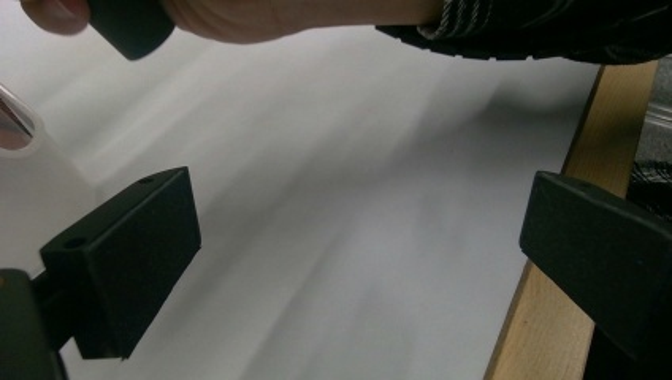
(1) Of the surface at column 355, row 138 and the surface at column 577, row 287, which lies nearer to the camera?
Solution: surface at column 577, row 287
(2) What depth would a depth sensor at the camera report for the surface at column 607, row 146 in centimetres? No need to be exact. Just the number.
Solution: 18
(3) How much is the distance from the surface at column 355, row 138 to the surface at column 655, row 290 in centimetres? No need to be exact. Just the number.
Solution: 15
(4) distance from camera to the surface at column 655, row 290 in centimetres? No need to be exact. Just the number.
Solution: 6
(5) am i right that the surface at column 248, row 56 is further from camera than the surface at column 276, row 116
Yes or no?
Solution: yes
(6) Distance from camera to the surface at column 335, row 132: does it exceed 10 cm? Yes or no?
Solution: yes
